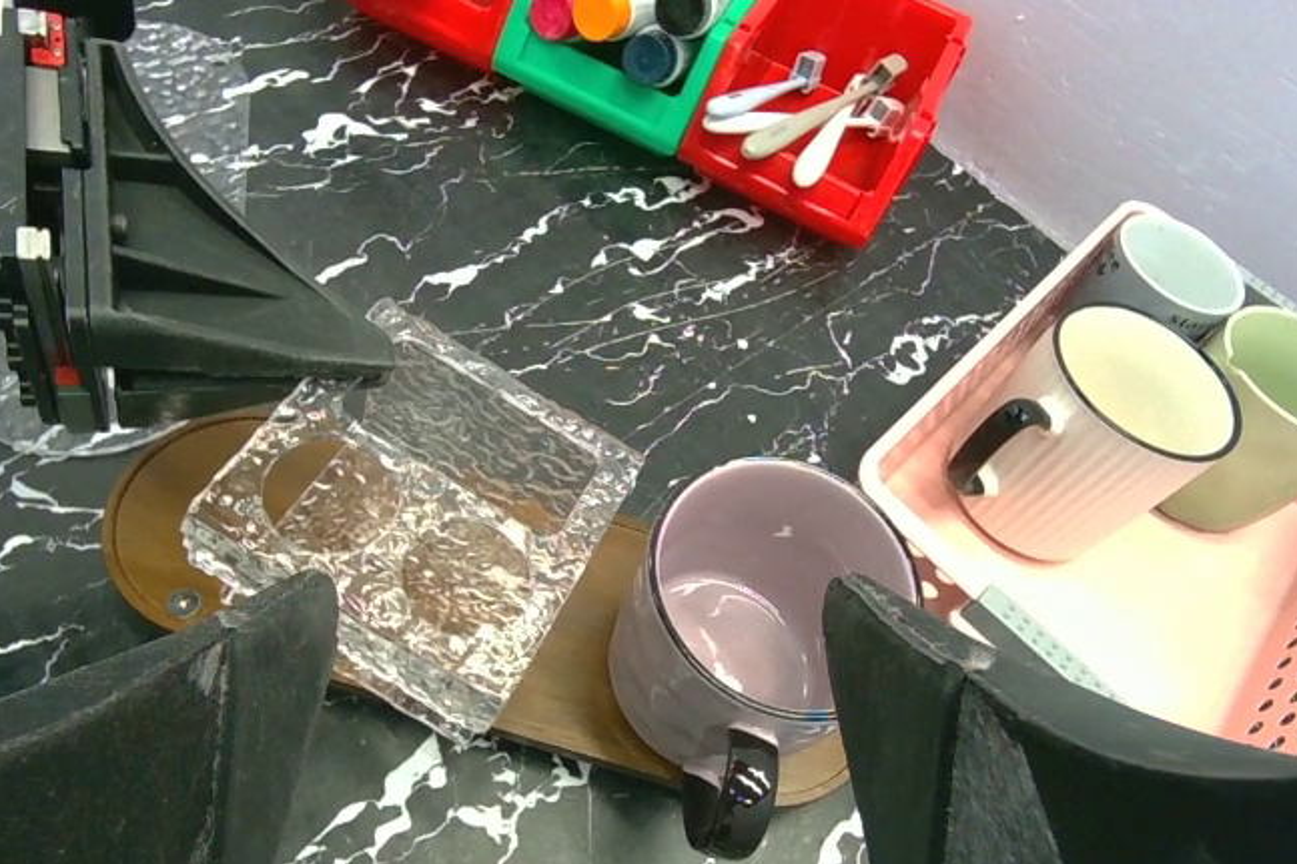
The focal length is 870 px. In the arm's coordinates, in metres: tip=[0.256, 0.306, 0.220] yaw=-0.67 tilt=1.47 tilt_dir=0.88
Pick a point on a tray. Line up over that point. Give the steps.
Tray: pixel (564, 720)
Where the gripper would land: (494, 846)
Error right in the picture ~ 0.022 m
Error up in the picture ~ 0.039 m
Picture right, in the arm's axes = (cos(yaw), sin(yaw)) = (cos(-0.67), sin(-0.67)) = (0.784, -0.621)
Picture up, in the arm's axes = (-sin(yaw), cos(yaw)) = (0.621, 0.784)
Move = error right * picture right + error up * picture up = 0.022 * (0.784, -0.621) + 0.039 * (0.621, 0.784) = (0.041, 0.017) m
Goal = tip + move = (0.256, 0.306) + (0.041, 0.017) = (0.297, 0.323) m
Distance to move = sqrt(0.041**2 + 0.017**2) = 0.044 m
Lined up already (within 0.02 m)? 0.044 >= 0.02, so no
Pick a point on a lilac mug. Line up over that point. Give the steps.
Lilac mug: pixel (770, 530)
Where the gripper would land: (494, 846)
Error right in the picture ~ 0.088 m
Error up in the picture ~ 0.092 m
Picture right, in the arm's axes = (cos(yaw), sin(yaw)) = (cos(-0.67), sin(-0.67)) = (0.784, -0.621)
Picture up, in the arm's axes = (-sin(yaw), cos(yaw)) = (0.621, 0.784)
Move = error right * picture right + error up * picture up = 0.088 * (0.784, -0.621) + 0.092 * (0.621, 0.784) = (0.126, 0.017) m
Goal = tip + move = (0.256, 0.306) + (0.126, 0.017) = (0.382, 0.323) m
Distance to move = sqrt(0.126**2 + 0.017**2) = 0.127 m
Lined up already (within 0.02 m)? 0.127 >= 0.02, so no
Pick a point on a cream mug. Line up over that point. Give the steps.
Cream mug: pixel (1111, 421)
Where the gripper would land: (494, 846)
Error right in the picture ~ 0.232 m
Error up in the picture ~ 0.145 m
Picture right, in the arm's axes = (cos(yaw), sin(yaw)) = (cos(-0.67), sin(-0.67)) = (0.784, -0.621)
Picture up, in the arm's axes = (-sin(yaw), cos(yaw)) = (0.621, 0.784)
Move = error right * picture right + error up * picture up = 0.232 * (0.784, -0.621) + 0.145 * (0.621, 0.784) = (0.272, -0.030) m
Goal = tip + move = (0.256, 0.306) + (0.272, -0.030) = (0.528, 0.276) m
Distance to move = sqrt(0.272**2 + (-0.030)**2) = 0.274 m
Lined up already (within 0.02 m)? 0.274 >= 0.02, so no
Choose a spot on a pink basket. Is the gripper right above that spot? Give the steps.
Pink basket: pixel (1247, 630)
Where the gripper would land: (494, 846)
Error right in the picture ~ 0.371 m
Error up in the picture ~ 0.109 m
Picture right, in the arm's axes = (cos(yaw), sin(yaw)) = (cos(-0.67), sin(-0.67)) = (0.784, -0.621)
Picture up, in the arm's axes = (-sin(yaw), cos(yaw)) = (0.621, 0.784)
Move = error right * picture right + error up * picture up = 0.371 * (0.784, -0.621) + 0.109 * (0.621, 0.784) = (0.359, -0.145) m
Goal = tip + move = (0.256, 0.306) + (0.359, -0.145) = (0.615, 0.161) m
Distance to move = sqrt(0.359**2 + (-0.145)**2) = 0.387 m
Lined up (within 0.02 m)? 0.387 >= 0.02, so no
